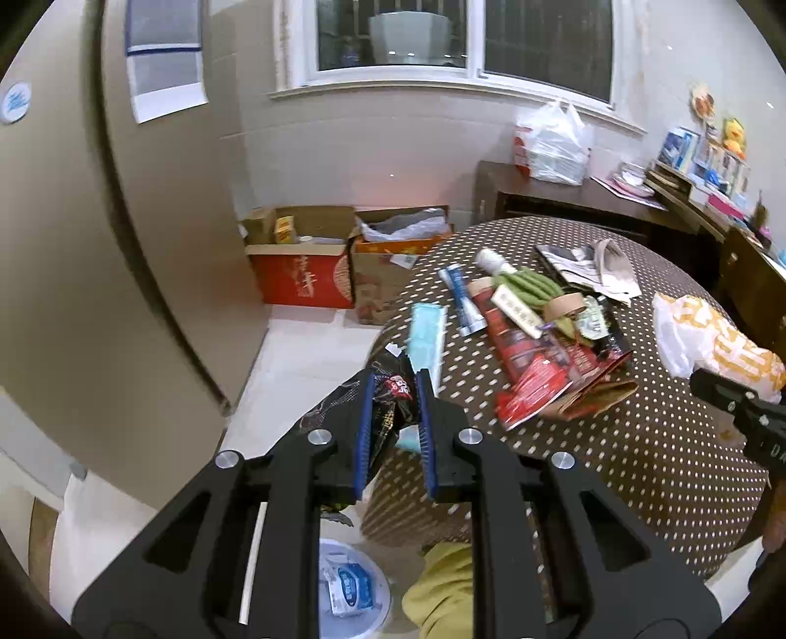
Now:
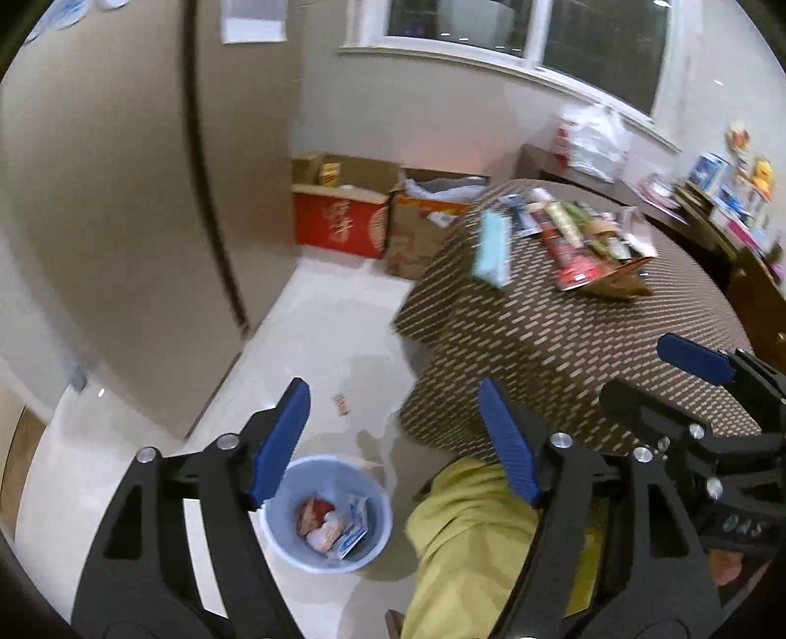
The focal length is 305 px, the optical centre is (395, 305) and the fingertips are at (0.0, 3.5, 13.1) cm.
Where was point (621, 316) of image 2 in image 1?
[593, 429]
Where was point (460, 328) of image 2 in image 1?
[390, 478]
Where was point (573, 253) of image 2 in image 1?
[530, 354]
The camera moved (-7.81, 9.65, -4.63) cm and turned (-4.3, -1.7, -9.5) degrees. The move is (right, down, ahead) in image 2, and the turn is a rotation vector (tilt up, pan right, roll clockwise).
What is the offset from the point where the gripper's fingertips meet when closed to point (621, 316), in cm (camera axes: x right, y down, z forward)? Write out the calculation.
In image 1: (593, 429)
Lens distortion: too large to triangulate
Estimated depth ≈ 24.0 cm
Right of the camera ≈ 22.4 cm
Down from the camera ≈ 1.1 cm
Offset = (right, down, depth) - fingertips = (22.4, 1.1, 24.0) - (0.0, 3.5, 13.1) = (22.4, -2.4, 10.9) cm
Between the fingers? no
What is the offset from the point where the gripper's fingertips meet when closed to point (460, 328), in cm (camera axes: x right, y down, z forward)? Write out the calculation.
In image 1: (390, 478)
Lens distortion: too large to triangulate
Estimated depth ≈ 26.9 cm
Right of the camera ≈ 5.9 cm
Down from the camera ≈ 2.0 cm
Offset = (right, down, depth) - fingertips = (5.9, 2.0, 26.9) - (0.0, 3.5, 13.1) = (5.9, -1.5, 13.8) cm
Between the fingers? no
